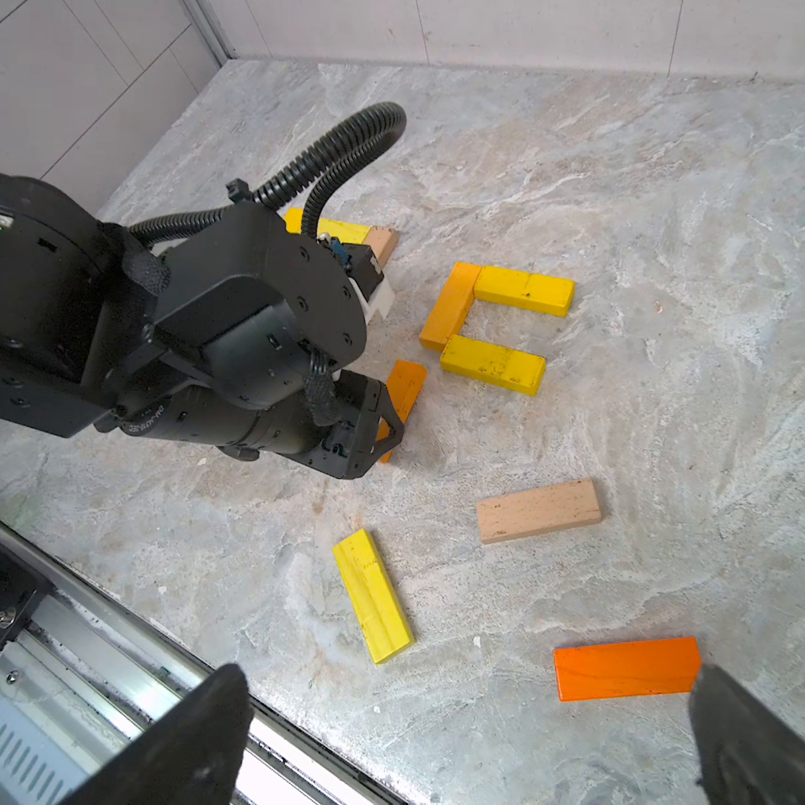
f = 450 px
Aligning the claw with the yellow bar at (532, 292) in the end effector's frame takes 61 millimetres right and 6 millimetres up.
In the left-right direction, the yellow block at (376, 605) is displaced from the claw by 65 millimetres left.
The distance from the fingertips to the orange block at (649, 666) is 241 millimetres.
